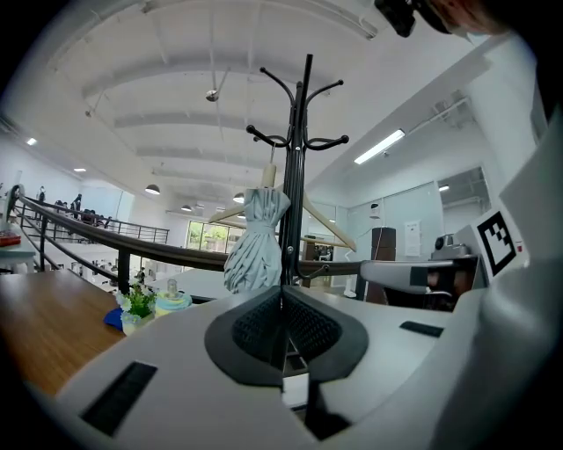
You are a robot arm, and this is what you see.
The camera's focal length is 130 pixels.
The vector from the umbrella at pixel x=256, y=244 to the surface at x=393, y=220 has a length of 3.4 m.
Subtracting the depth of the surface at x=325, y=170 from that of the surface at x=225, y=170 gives 2.5 m.
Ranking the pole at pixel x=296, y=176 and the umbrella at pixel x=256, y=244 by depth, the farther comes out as the pole.
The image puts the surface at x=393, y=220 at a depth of 2.4 m.
